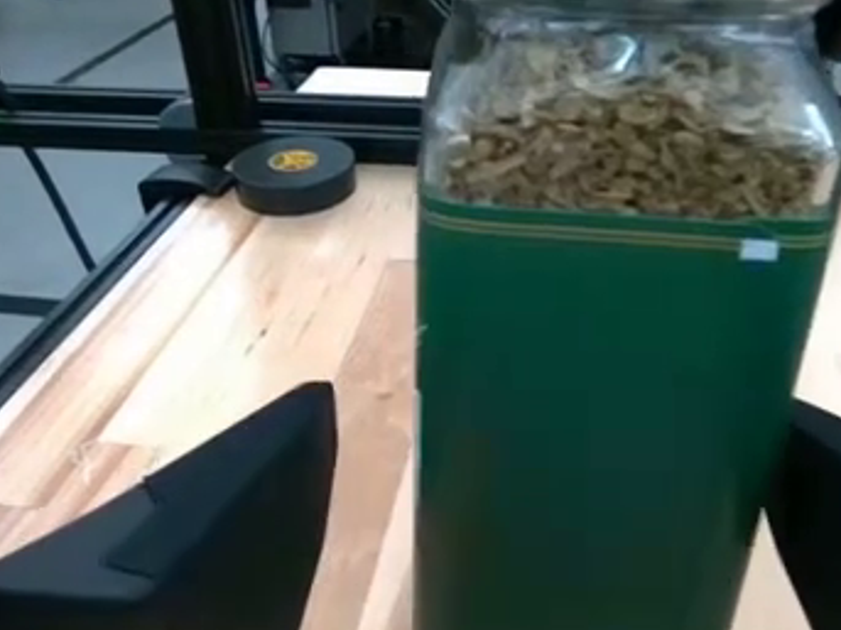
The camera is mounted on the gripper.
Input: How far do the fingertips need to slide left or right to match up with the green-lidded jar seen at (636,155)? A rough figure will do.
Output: 5 mm right, approximately.
